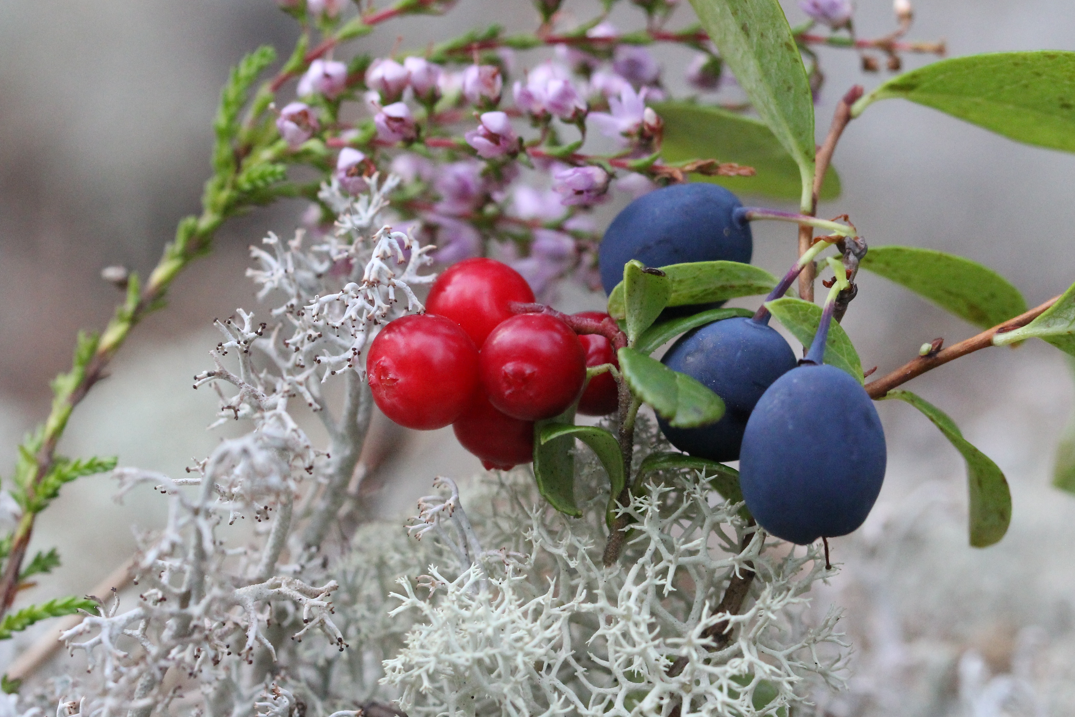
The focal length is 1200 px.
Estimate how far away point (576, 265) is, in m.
0.10
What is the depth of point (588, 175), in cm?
8.7
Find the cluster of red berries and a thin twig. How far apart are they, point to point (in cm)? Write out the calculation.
Cluster of red berries: pixel (486, 365), depth ≈ 7.5 cm
Thin twig: pixel (951, 353), depth ≈ 7.9 cm
Gap in the image plane ≈ 3.0 cm
Depth gap = 7.9 - 7.5 = 0.4 cm
Total distance = √(gap in the image plane² + depth gap²) = √(3.0² + 0.4²) = 3.0 cm
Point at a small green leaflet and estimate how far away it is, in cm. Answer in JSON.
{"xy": [1054, 102], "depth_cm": 8.8}
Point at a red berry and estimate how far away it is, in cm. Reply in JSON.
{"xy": [422, 370], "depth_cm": 7.3}
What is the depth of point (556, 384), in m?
0.07
